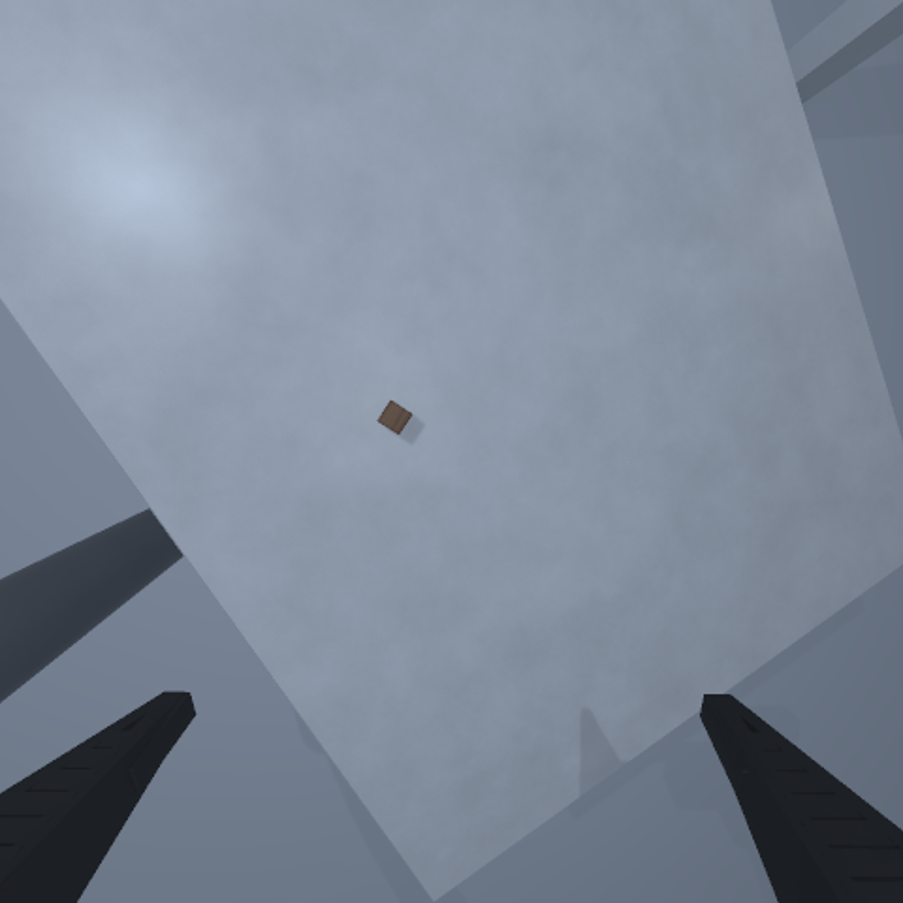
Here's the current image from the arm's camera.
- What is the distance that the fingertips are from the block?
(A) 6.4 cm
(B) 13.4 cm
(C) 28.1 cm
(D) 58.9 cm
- C
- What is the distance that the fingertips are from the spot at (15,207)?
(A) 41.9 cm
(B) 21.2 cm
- A
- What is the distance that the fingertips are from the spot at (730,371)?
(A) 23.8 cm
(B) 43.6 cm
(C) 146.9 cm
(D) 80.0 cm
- B
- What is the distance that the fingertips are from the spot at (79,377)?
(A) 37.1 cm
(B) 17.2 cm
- A
